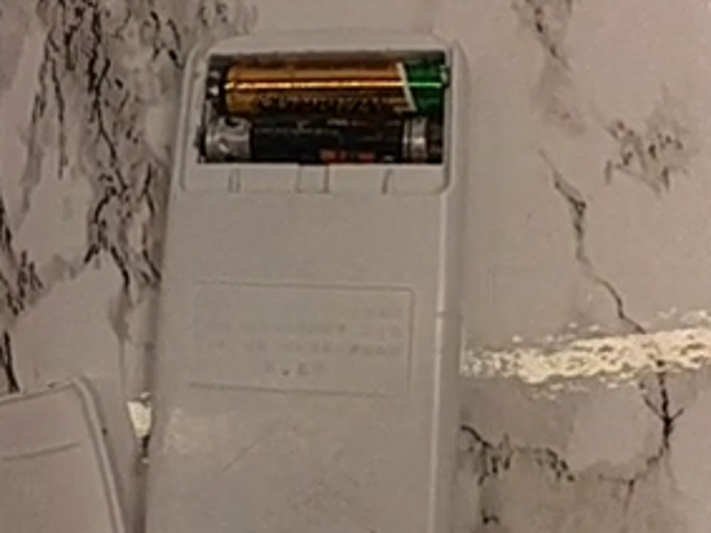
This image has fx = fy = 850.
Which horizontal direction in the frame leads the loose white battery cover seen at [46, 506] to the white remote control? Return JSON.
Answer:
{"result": "right"}
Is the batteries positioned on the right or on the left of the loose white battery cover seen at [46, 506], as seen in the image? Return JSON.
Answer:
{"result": "right"}
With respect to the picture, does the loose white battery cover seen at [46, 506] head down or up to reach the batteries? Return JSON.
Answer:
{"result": "up"}
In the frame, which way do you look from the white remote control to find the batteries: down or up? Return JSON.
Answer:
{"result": "up"}
